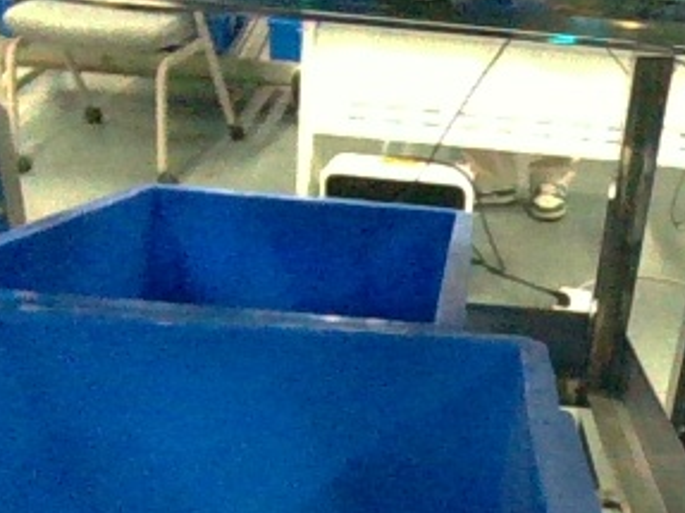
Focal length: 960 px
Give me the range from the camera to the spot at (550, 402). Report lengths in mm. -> About 457 millimeters
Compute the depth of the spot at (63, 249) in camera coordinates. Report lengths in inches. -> About 34.2 inches
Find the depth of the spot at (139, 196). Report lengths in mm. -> About 1057 millimeters
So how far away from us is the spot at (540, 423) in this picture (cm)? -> About 43.0 centimeters
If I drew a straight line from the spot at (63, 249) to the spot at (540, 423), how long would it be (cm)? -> About 54.8 centimeters
